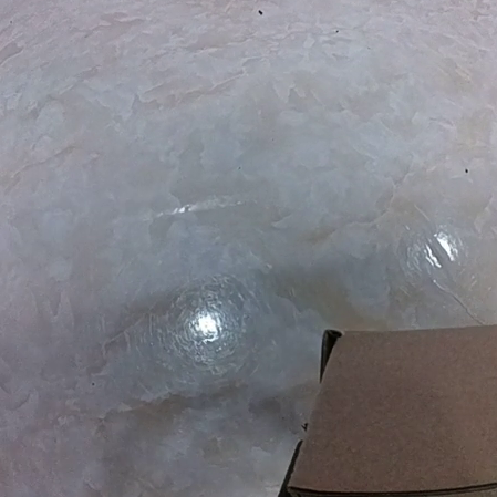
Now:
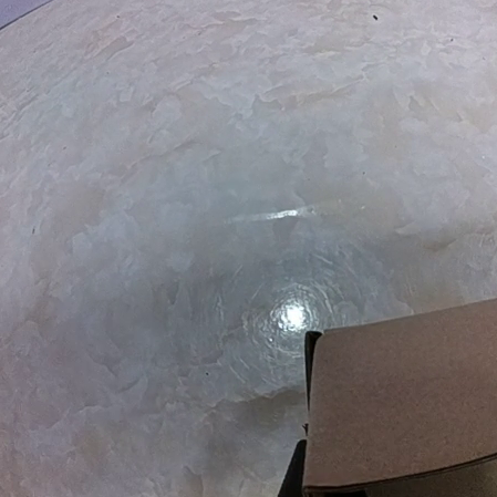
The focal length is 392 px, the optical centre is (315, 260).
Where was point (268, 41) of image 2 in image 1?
[151, 41]
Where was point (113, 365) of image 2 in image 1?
[5, 383]
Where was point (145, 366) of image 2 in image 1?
[34, 381]
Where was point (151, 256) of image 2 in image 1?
[33, 266]
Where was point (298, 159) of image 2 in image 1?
[174, 158]
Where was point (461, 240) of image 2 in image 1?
[342, 230]
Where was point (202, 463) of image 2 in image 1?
[99, 477]
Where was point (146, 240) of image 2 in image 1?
[28, 251]
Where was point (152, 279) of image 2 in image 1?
[35, 290]
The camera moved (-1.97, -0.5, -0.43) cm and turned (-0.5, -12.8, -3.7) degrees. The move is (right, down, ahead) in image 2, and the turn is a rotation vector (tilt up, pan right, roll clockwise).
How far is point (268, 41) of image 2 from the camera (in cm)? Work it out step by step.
In image 1: (151, 41)
Lens distortion: too large to triangulate
Estimated depth ≈ 28.1 cm
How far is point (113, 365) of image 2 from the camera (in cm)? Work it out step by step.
In image 1: (5, 383)
Lens distortion: too large to triangulate
Estimated depth ≈ 21.1 cm
